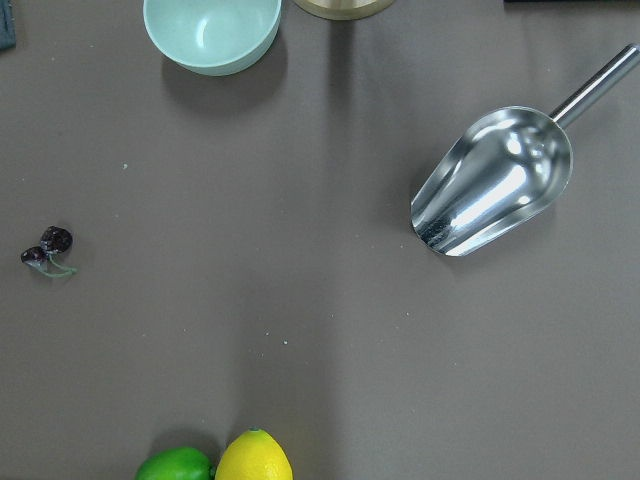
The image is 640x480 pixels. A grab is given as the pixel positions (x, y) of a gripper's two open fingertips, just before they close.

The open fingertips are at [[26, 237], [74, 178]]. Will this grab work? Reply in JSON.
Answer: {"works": false, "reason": "misses"}

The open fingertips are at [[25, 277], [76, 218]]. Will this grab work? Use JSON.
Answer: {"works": true}

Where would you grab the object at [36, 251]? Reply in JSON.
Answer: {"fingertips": [[39, 236], [66, 263]]}

